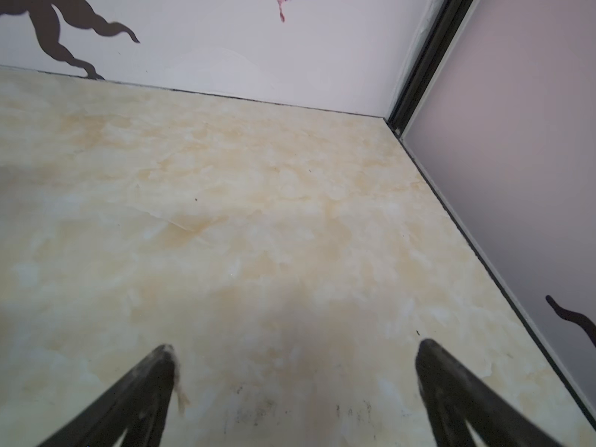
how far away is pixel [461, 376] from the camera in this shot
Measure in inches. 2.9 in
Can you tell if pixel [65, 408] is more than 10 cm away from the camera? Yes
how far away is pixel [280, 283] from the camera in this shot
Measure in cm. 22.7 cm
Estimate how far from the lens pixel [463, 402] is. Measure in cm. 7.3 cm
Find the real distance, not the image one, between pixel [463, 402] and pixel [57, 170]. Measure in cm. 35.7 cm
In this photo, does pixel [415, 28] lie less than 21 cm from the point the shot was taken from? No
